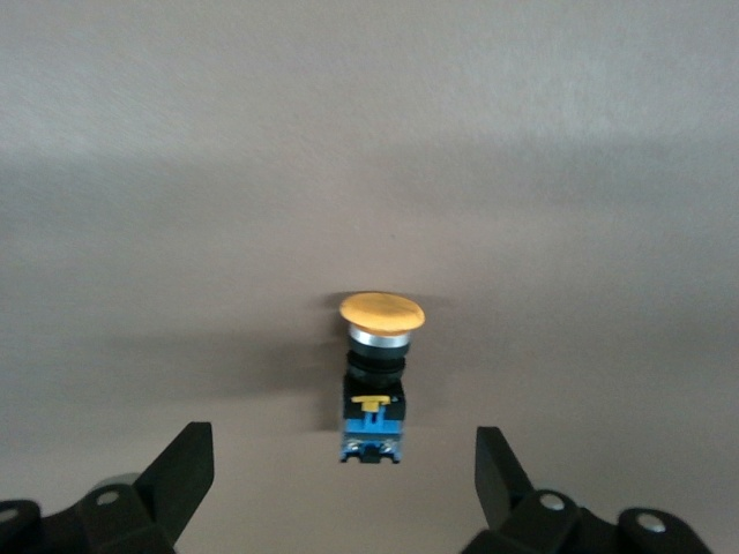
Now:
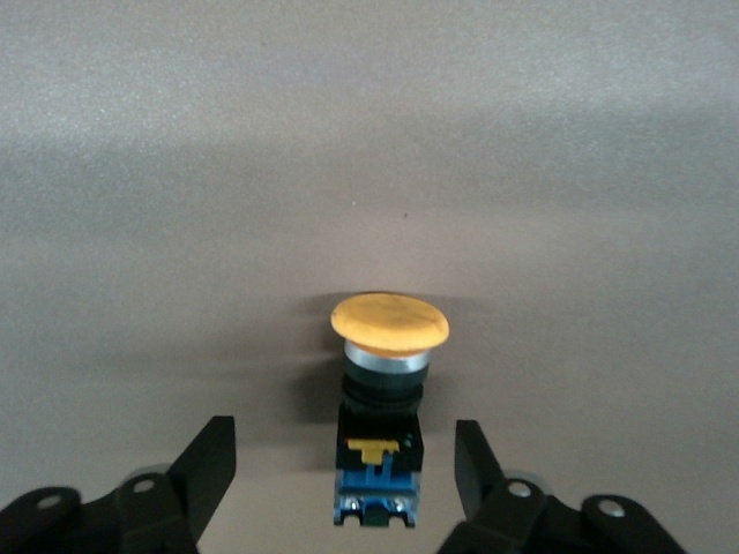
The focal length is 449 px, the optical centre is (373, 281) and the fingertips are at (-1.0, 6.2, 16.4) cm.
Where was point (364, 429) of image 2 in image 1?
[364, 388]
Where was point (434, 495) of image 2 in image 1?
[414, 439]
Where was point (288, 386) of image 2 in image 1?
[300, 360]
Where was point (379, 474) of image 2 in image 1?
[374, 422]
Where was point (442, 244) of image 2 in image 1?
[421, 257]
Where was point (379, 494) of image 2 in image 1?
[374, 438]
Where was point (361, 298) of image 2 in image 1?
[360, 295]
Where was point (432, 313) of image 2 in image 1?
[412, 306]
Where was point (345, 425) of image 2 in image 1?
[350, 387]
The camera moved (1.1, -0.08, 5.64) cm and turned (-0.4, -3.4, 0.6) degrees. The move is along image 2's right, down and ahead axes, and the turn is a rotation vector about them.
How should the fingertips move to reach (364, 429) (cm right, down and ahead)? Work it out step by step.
Same point in image 1: (364, 388)
Lens distortion: small
Corrected for the turn = (364, 388) rotated by (0.4, 3.4, -0.6) degrees = (392, 385)
Shift in y = 385 - 429 = -44 px
Pixels from centre = 385 - 281 = 104 px
Depth = (focal length * move down - pixels from centre * move ahead) / shift = (449 * (-0.08) - 104 * 5.64) / (-44) = (-35.92 - 586.56) / (-44) = -622.48 / (-44) = 14.1 cm
Right of the camera = (x - centre x) * depth / focal length = (364 - 373) * 14.1 / 449 = -0.3 cm
Down from the camera = (y - centre y) * depth / focal length = (429 - 281) * 14.1 / 449 = 4.6 cm
Offset = (right, down, depth) - fingertips = (-0.3, 4.6, 14.1) - (-1.0, 6.2, 16.4) = (0.7, -1.6, -2.3) cm
Is that point where the fingertips would close? maybe
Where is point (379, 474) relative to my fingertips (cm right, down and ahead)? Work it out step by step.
Same point in image 1: (374, 422)
Lens distortion: small
Corrected for the turn = (374, 422) rotated by (0.4, 3.4, -0.6) degrees = (402, 419)
Shift in y = 419 - 474 = -55 px
Pixels from centre = 419 - 281 = 138 px
Depth = (focal length * move down - pixels from centre * move ahead) / shift = (449 * (-0.08) - 138 * 5.64) / (-55) = (-35.92 - 778.32) / (-55) = -814.24 / (-55) = 14.8 cm
Right of the camera = (x - centre x) * depth / focal length = (379 - 373) * 14.8 / 449 = 0.2 cm
Down from the camera = (y - centre y) * depth / focal length = (474 - 281) * 14.8 / 449 = 6.4 cm
Offset = (right, down, depth) - fingertips = (0.2, 6.4, 14.8) - (-1.0, 6.2, 16.4) = (1.2, 0.2, -1.6) cm
Is that point where the fingertips would close? yes
